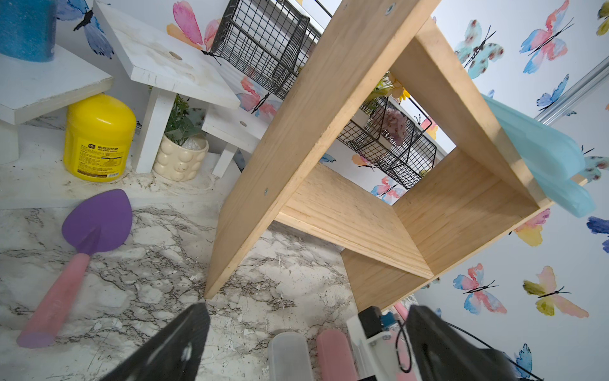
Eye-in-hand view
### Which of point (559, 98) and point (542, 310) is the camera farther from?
Point (559, 98)

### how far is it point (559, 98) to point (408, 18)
90.9 cm

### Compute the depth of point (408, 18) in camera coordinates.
15.8 cm

